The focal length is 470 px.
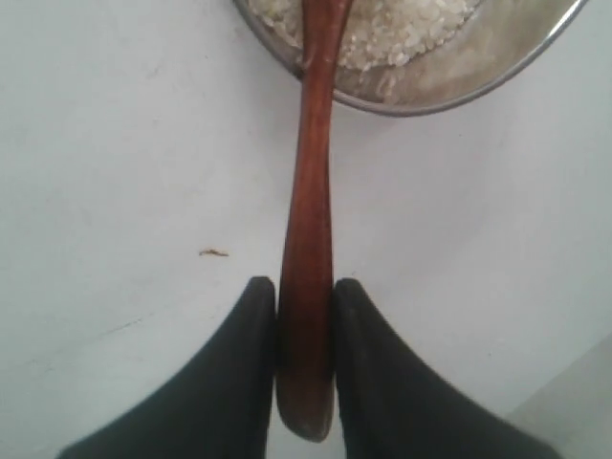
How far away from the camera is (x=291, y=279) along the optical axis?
11.2cm

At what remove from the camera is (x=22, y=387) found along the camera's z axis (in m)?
0.196

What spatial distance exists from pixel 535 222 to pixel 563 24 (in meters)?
0.192

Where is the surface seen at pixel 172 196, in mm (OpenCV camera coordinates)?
(-53, -6, 189)

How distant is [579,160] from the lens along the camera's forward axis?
30.3 centimetres

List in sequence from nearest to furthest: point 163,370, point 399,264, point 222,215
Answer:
point 222,215 → point 163,370 → point 399,264

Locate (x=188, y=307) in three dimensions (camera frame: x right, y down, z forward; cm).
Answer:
(-5.3, 4.4, 21.7)

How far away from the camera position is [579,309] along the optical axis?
0.399m

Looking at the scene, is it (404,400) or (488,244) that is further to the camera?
(488,244)

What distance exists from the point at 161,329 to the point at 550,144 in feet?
0.787

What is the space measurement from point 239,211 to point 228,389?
0.136 metres

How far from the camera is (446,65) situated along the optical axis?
152 millimetres

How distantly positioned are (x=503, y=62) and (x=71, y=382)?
0.690 ft

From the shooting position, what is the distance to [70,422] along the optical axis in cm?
21.4

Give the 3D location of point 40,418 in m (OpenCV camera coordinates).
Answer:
(-0.114, 0.090, 0.206)

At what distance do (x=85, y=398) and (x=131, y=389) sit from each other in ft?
0.064

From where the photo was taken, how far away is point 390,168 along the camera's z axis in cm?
23.4

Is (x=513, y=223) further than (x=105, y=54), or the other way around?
(x=513, y=223)

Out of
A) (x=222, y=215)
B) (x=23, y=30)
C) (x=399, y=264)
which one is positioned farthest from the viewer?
(x=399, y=264)

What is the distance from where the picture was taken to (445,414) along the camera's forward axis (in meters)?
0.066

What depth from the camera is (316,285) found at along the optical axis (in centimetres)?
11.2

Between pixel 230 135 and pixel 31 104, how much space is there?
2.69 inches
